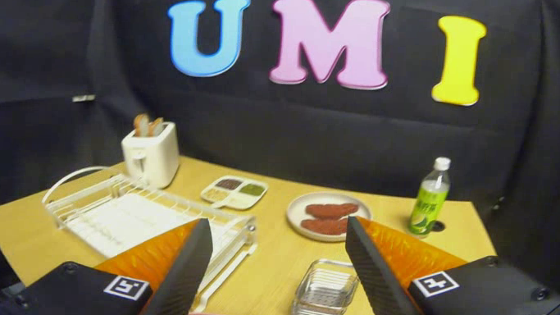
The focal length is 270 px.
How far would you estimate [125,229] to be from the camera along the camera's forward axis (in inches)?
19.61

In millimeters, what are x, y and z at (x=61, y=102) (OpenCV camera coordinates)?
(-881, -202, 796)

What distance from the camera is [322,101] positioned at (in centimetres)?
75.3

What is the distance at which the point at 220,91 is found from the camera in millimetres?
822

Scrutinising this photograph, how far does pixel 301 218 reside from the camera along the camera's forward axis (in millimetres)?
605

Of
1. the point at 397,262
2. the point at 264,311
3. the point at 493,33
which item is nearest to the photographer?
the point at 397,262

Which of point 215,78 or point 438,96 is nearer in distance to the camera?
point 438,96

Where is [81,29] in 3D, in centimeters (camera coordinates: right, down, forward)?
(-83.7, -55.6, 76.1)

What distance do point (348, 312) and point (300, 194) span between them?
0.42 meters

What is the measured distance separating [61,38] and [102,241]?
906 mm

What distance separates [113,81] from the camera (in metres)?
0.92

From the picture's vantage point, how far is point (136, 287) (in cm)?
7.3

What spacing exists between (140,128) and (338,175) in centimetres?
61.3

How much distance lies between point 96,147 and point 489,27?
5.179 feet

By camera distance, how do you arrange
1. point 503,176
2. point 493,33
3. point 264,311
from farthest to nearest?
point 503,176
point 493,33
point 264,311

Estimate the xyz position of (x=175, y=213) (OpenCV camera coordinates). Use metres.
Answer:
(-0.241, 0.157, 0.582)

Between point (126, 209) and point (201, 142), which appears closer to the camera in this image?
point (126, 209)

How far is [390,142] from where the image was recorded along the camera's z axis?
752 mm

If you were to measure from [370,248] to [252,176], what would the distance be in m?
0.72

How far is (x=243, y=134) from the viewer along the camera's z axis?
0.86 metres

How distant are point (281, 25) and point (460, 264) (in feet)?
2.56

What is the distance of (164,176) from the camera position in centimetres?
70.1

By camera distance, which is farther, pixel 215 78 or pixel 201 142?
pixel 201 142
